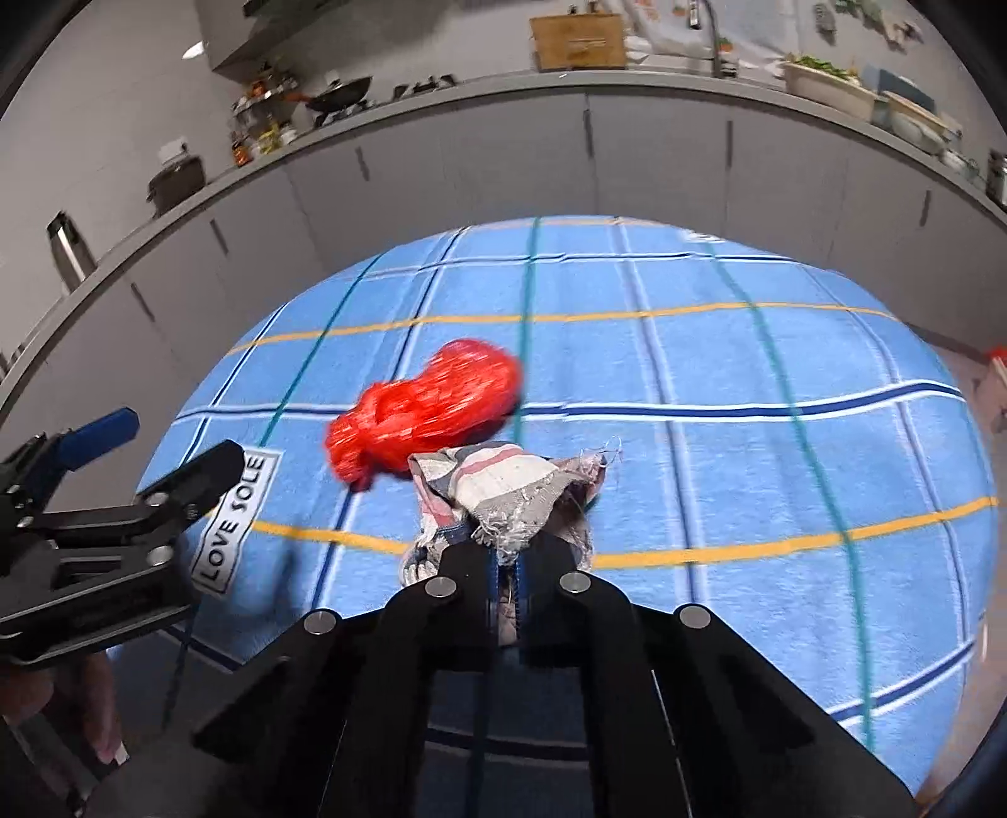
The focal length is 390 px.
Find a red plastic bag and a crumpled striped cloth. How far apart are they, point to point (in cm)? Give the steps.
Red plastic bag: pixel (428, 409), depth ≈ 17.5 cm
Crumpled striped cloth: pixel (504, 485), depth ≈ 12.0 cm
Gap across the image ≈ 4.1 cm
Depth gap = 17.5 - 12.0 = 5.5 cm
Straight-line distance = sqrt(gap across the image^2 + depth gap^2) = sqrt(4.1^2 + 5.5^2) = 6.9 cm
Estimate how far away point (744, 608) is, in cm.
11.4
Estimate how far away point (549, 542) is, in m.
0.101
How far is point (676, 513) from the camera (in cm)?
15.1
